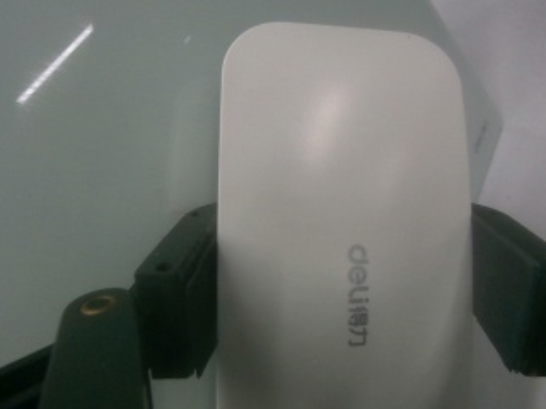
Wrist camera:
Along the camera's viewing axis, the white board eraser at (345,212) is 8.1 centimetres out.
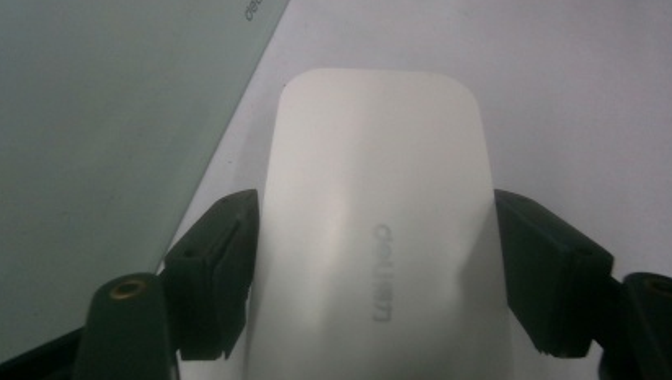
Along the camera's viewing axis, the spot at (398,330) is 8.1 centimetres out.
